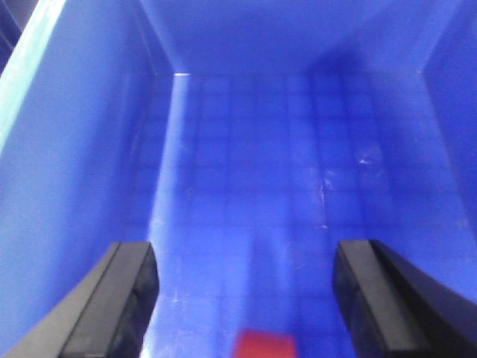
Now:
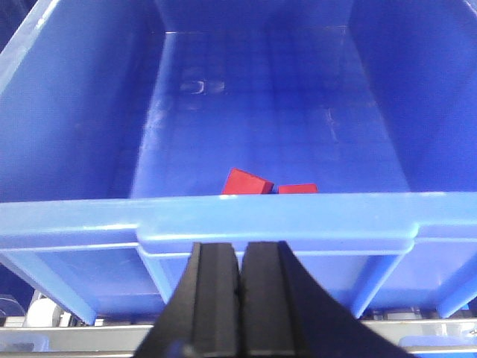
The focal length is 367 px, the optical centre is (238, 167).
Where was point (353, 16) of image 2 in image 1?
[436, 66]
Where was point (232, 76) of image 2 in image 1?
[266, 159]
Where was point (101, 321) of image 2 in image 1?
out of view
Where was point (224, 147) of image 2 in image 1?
[259, 296]
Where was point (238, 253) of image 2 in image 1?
out of view
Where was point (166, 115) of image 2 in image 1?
[178, 231]
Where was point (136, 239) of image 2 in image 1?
out of view
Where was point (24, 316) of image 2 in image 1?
out of view
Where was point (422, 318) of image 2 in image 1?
out of view
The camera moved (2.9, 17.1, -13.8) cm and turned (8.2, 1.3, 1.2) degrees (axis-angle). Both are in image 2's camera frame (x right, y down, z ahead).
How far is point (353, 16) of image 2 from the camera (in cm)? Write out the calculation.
In image 1: (436, 66)
Lens distortion: small
Corrected for the turn = (436, 66) rotated by (-8.2, -1.3, -1.2) degrees = (418, 118)
Parallax in y = 118 - 16 = 102 px
Pixels from centre = 118 - 167 = -49 px
Depth = (focal length * move down - pixels from centre * move ahead) / parallax = (367 * 17.1 - (-49) * (-13.8)) / 102 = (6275.7 - 676.2) / 102 = 5599.5 / 102 = 54.9 cm
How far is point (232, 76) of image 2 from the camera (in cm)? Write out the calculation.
In image 1: (266, 159)
Lens distortion: small
Corrected for the turn = (266, 159) rotated by (-8.2, -1.3, -1.2) degrees = (258, 211)
Parallax in y = 211 - 76 = 135 px
Pixels from centre = 211 - 167 = 44 px
Depth = (focal length * move down - pixels from centre * move ahead) / parallax = (367 * 17.1 - 44 * (-13.8)) / 135 = (6275.7 - (-607.2)) / 135 = 6882.9 / 135 = 51.0 cm
